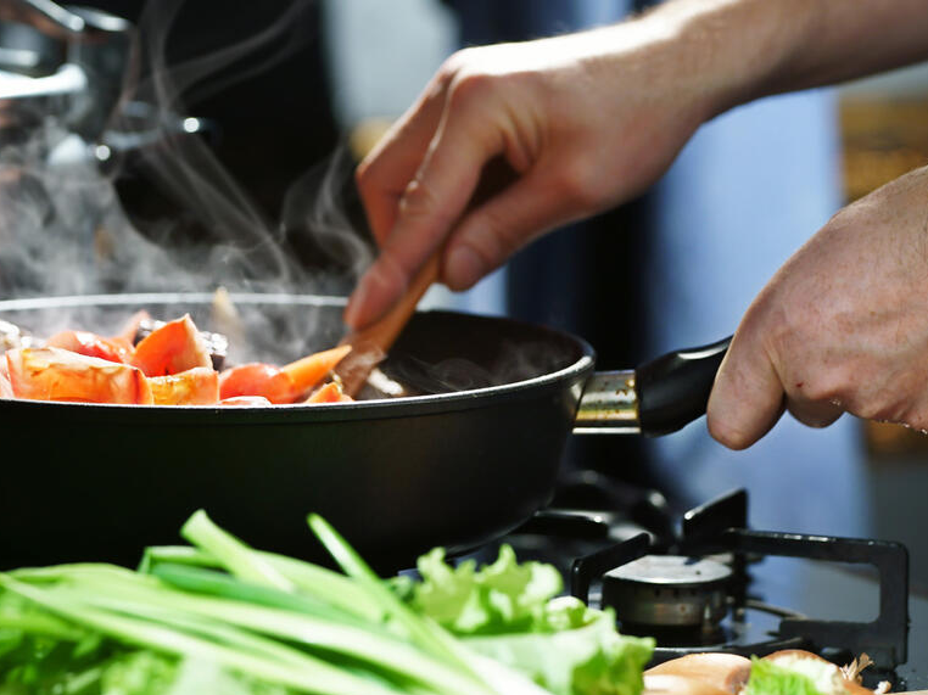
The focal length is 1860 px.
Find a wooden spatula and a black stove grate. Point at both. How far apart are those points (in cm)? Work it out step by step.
Wooden spatula: at (383, 331), depth ≈ 90.8 cm
Black stove grate: at (721, 533), depth ≈ 83.4 cm
Difference in the image plane ≈ 17.8 cm
Depth difference = 90.8 - 83.4 = 7.4 cm
Total distance = sqrt(difference in the image plane^2 + depth difference^2) = sqrt(17.8^2 + 7.4^2) = 19.3 cm
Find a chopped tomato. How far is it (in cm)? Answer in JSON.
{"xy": [74, 377], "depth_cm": 71.1}
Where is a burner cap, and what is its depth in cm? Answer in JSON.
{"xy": [669, 592], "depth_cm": 77.6}
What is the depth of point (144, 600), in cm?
56.3
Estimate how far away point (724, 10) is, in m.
0.97
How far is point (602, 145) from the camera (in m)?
0.95
